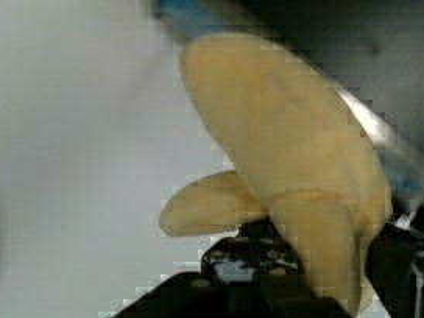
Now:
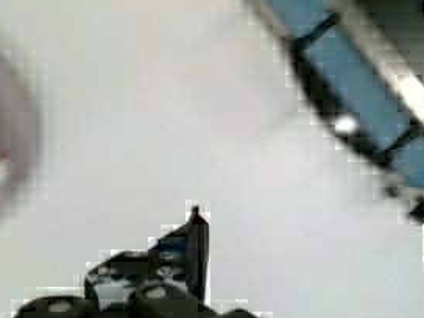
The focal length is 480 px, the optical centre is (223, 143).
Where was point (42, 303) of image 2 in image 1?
on the gripper
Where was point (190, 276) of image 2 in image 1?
on the gripper
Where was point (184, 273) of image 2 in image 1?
on the gripper
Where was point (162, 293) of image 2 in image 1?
on the gripper
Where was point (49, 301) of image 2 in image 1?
on the gripper
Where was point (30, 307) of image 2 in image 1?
on the gripper
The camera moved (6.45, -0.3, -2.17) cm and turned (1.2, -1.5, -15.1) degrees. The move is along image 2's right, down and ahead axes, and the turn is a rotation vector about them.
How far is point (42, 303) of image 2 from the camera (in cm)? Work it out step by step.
Match in image 1: it moves with the camera, so can't triangulate
Depth by eye ≈ 9.7 cm
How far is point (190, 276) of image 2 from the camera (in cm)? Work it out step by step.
Match in image 1: it moves with the camera, so can't triangulate
Depth by eye ≈ 11.3 cm
